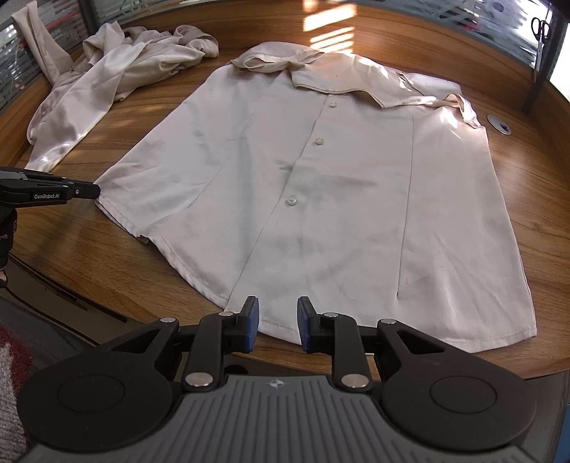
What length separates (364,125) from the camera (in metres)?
0.32

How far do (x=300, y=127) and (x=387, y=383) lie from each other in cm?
32.7

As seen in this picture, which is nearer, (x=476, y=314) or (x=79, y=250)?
(x=476, y=314)

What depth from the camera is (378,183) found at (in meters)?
0.27

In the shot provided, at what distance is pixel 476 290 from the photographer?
200 millimetres

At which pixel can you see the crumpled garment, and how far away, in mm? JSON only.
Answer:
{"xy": [107, 78], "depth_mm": 392}

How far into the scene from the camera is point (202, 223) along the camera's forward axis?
257 millimetres

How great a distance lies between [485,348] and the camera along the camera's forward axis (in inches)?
6.69

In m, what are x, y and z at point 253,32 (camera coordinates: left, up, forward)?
(0.044, 0.467, 0.469)

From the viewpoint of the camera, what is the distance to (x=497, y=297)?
0.632 ft

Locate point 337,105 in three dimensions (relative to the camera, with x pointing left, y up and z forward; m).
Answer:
(-0.094, 0.196, 0.346)

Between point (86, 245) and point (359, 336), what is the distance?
0.31 metres

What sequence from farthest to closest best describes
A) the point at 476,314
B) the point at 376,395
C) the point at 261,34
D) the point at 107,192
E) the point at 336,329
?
the point at 261,34 > the point at 107,192 > the point at 476,314 > the point at 336,329 > the point at 376,395

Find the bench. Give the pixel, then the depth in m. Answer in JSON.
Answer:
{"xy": [89, 249], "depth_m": 0.255}

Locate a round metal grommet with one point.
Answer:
[498,125]

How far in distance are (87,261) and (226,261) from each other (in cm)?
16.8

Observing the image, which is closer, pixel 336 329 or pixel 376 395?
pixel 376 395

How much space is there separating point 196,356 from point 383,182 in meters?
0.27

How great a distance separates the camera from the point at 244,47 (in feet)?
1.66

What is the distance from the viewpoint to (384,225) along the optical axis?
24.4 centimetres

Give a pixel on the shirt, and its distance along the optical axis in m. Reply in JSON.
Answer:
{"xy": [320, 178], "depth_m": 0.273}
